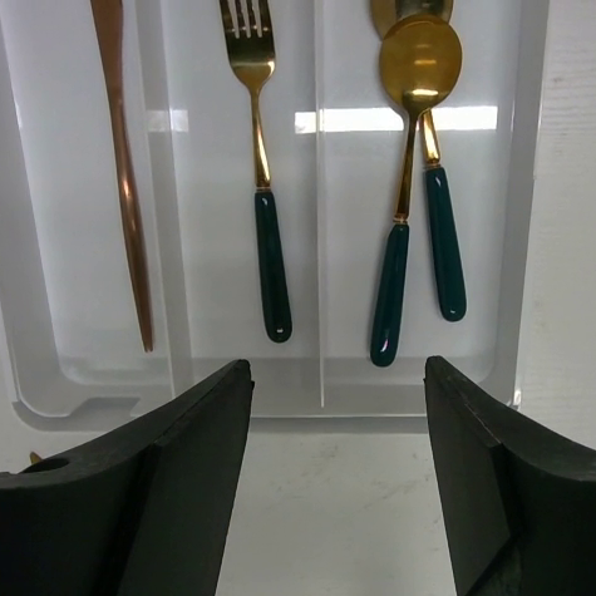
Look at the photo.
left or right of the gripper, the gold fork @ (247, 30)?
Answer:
left
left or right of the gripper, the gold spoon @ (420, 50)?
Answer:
right
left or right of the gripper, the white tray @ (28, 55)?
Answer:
left
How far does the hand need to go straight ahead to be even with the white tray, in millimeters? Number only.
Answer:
174
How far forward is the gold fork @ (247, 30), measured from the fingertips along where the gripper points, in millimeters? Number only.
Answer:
176
